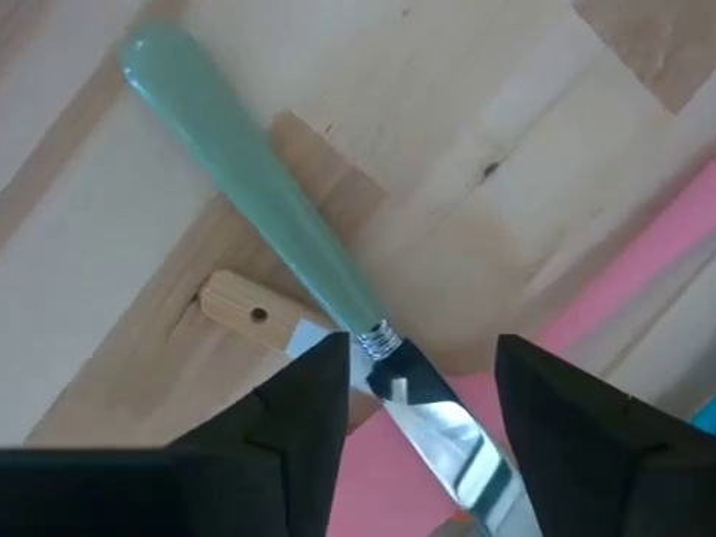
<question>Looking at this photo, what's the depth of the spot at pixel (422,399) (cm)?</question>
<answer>That's 13.4 cm.</answer>
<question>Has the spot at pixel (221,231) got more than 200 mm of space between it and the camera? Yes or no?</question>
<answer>No.</answer>
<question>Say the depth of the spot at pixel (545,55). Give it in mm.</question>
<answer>Roughly 137 mm from the viewpoint.</answer>
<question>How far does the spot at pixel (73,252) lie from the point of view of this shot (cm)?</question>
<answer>It's roughly 13.9 cm from the lens.</answer>
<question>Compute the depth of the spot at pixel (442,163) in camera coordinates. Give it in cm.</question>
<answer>About 14.1 cm from the camera.</answer>
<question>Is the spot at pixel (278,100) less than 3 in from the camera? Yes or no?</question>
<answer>No.</answer>
